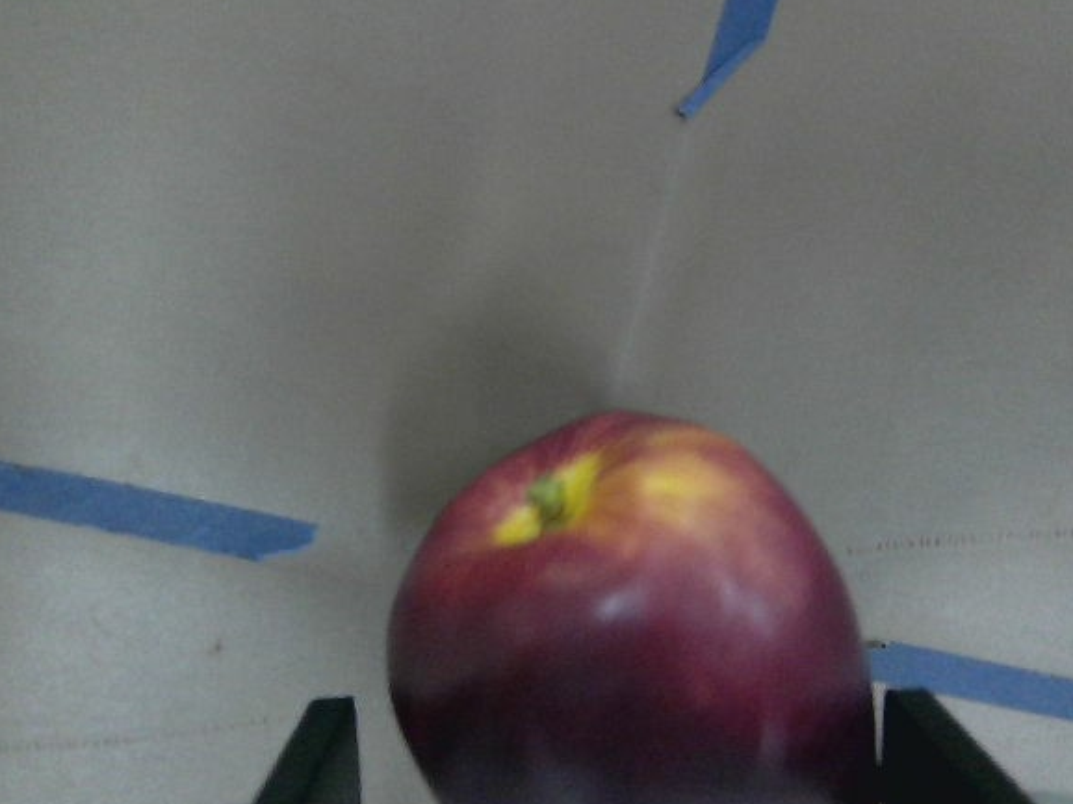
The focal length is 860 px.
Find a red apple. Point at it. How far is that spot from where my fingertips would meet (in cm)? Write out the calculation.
Where the fingertips would meet: at (613, 712), depth ≈ 16.0 cm
Red apple: at (630, 661), depth ≈ 12.3 cm
Forward = object depth - fingertip depth = 12.3 - 16.0 = -3.7 cm
Right of the fingertips ≈ 0.0 cm
Down from the fingertips ≈ -2.1 cm
Distance = √(forward² + right² + down²) = √((-3.7)² + 0.0² + (-2.1)²) = 4.3 cm
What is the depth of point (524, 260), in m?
0.167
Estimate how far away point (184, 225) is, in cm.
15.8
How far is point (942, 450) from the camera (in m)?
0.184
